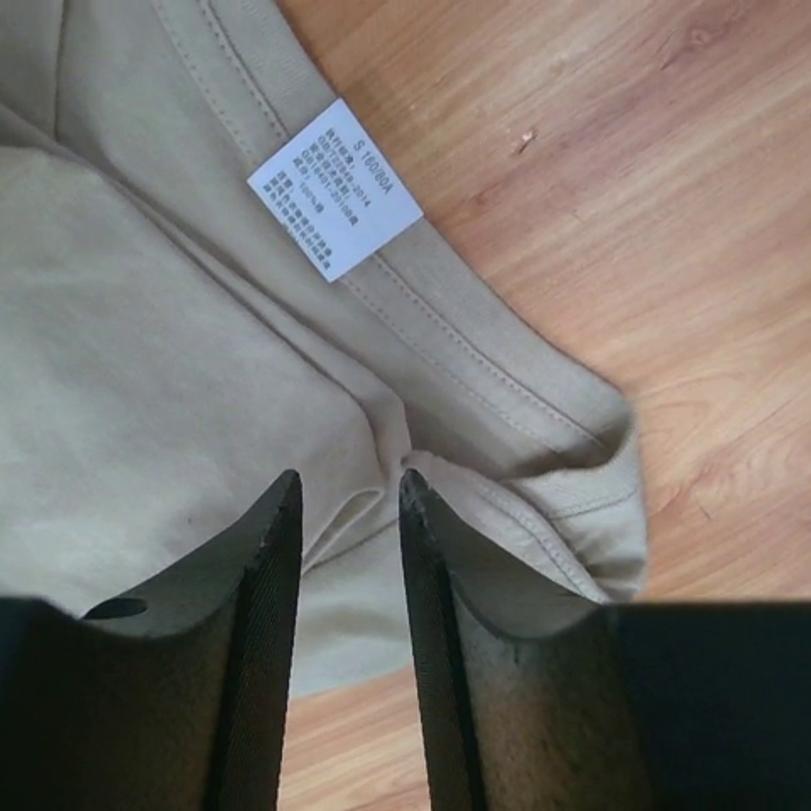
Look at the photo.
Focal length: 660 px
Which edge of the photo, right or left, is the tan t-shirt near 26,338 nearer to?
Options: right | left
left
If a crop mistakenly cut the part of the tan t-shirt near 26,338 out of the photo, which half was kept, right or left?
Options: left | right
right
